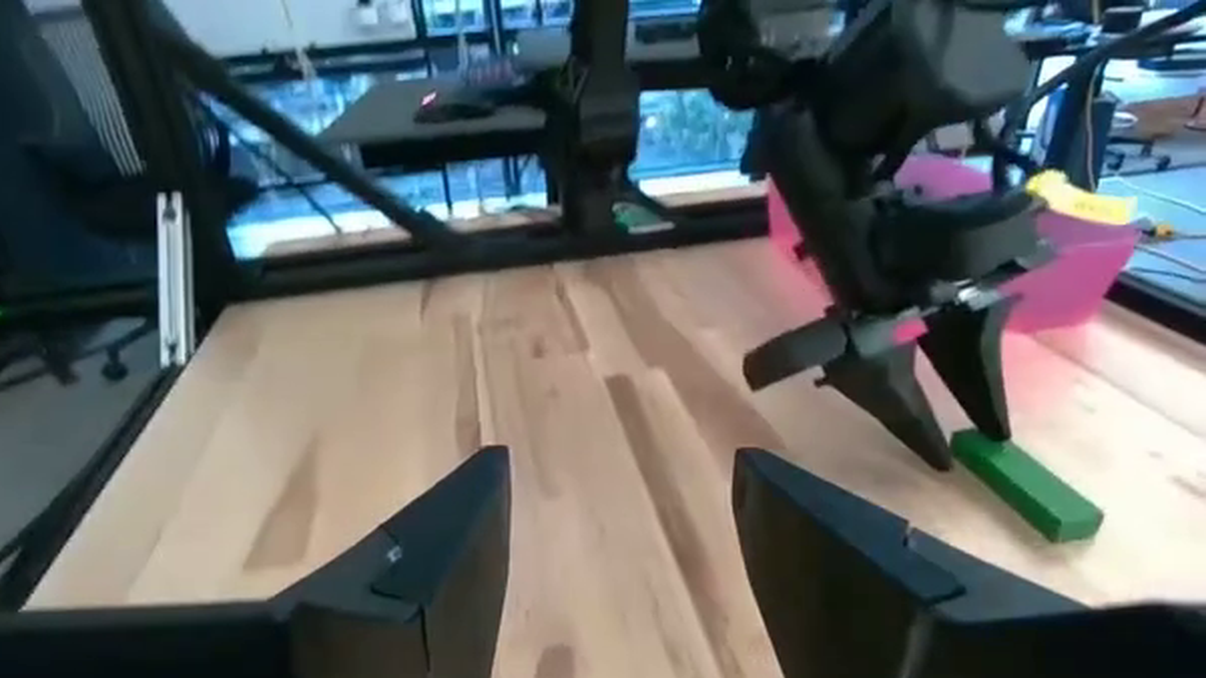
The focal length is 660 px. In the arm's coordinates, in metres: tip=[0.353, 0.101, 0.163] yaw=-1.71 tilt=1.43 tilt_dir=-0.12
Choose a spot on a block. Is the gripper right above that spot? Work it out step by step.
Block: at (1026, 488)
Spot straight below the gripper: below the picture
Gap right in the picture ≈ 0.198 m
Gap up in the picture ≈ 0.166 m
Picture right, in the arm's axes = (cos(yaw), sin(yaw)) = (cos(-1.71), sin(-1.71)) = (-0.139, -0.990)
Picture up, in the arm's axes = (-sin(yaw), cos(yaw)) = (0.990, -0.139)
Move = gap right · picture right + gap up · picture up = 0.198 · (-0.139, -0.990) + 0.166 · (0.990, -0.139) = (0.137, -0.219) m
Target = tip + move = (0.353, 0.101) + (0.137, -0.219) = (0.490, -0.118) m
Distance to move = √(0.137² + (-0.219)²) = 0.258 m
Lined up (within 0.02 m)? 0.258 ≥ 0.02, so no
